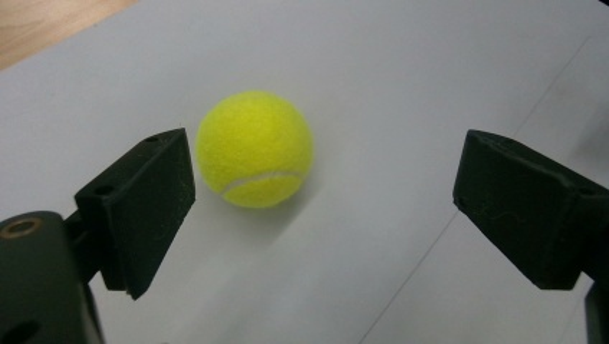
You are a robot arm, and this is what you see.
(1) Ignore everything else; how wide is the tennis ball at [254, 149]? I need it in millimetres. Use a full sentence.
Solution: Width-wise, the tennis ball at [254, 149] comes in at 62 millimetres.
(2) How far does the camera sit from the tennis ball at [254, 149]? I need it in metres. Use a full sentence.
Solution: The z-distance from the camera to the tennis ball at [254, 149] is 0.151 metres.
